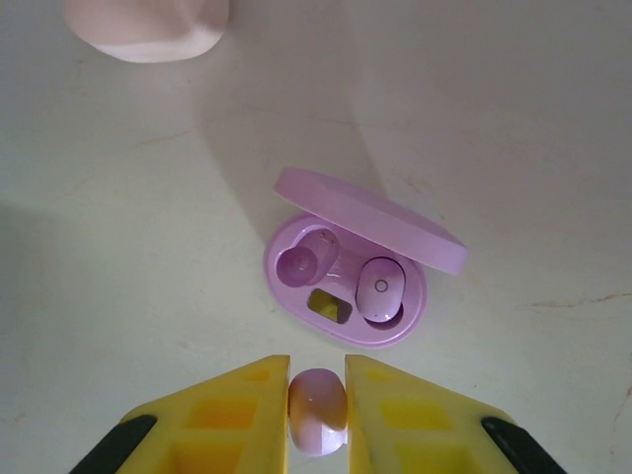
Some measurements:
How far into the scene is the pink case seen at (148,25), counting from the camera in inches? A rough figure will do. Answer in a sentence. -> The pink case seen at (148,25) is at a depth of 5 inches.
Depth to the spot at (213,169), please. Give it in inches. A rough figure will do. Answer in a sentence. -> From where the picture was taken, the spot at (213,169) is about 6 inches away.
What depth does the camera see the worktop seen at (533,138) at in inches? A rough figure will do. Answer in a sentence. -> The distance from the camera to the worktop seen at (533,138) is 5 inches.
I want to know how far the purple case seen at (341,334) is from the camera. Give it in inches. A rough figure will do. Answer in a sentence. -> From the look of it, the purple case seen at (341,334) is 5 inches from the camera.
